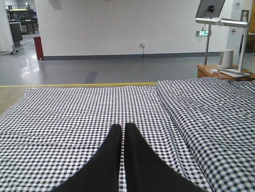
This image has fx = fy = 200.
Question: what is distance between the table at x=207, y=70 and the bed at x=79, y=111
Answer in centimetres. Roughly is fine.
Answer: Approximately 131 cm.

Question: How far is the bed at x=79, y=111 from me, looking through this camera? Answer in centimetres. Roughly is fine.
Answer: 115 cm from the camera.

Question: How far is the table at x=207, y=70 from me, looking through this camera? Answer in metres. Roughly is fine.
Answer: The depth is 1.87 m.

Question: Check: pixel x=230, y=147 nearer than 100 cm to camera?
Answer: Yes.

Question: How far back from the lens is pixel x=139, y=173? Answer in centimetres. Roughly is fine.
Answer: 7 cm or so.

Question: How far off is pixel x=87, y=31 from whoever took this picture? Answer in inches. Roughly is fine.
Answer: Around 173 in.

